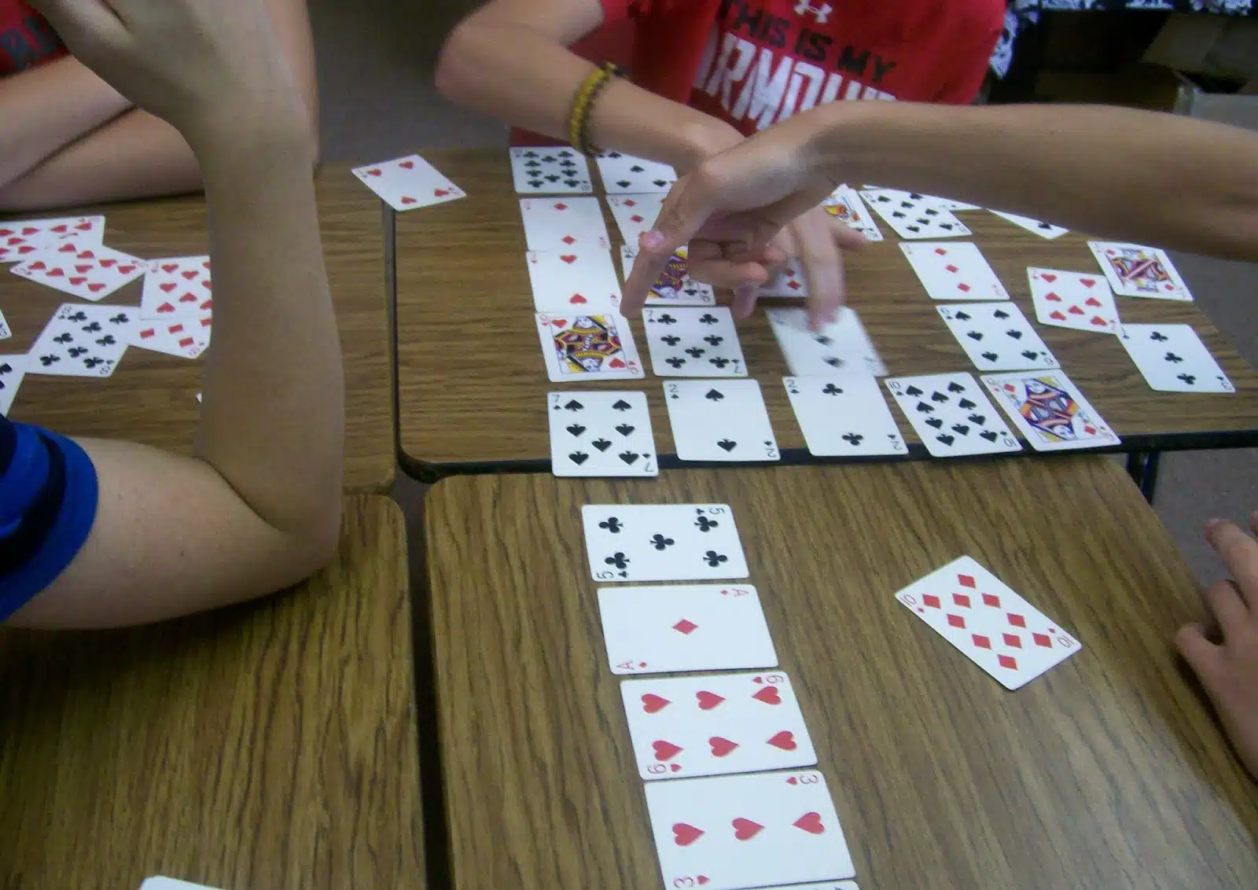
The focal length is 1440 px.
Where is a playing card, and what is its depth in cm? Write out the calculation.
Position in the image: (716, 724)
Edge pixels: (626, 717), (807, 730)
Apparent span = sqrt((807 - 626)^2 + (730 - 717)^2) = 181 px
Real span ≈ 8.3 cm
Distance from the camera = focal length * real span / apparent span = 1440 * 8.3 / 181 = 66.0 cm
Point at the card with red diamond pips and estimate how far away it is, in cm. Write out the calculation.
Position in the image: (989, 623)
Edge pixels: (915, 581), (1060, 663)
Apparent span = sqrt((1060 - 915)^2 + (663 - 581)^2) = 167 px
Real span ≈ 8.2 cm
Distance from the camera = focal length * real span / apparent span = 1440 * 8.2 / 167 = 70.7 cm
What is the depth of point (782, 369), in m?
0.86
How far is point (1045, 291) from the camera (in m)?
0.94
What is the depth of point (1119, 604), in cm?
73.5
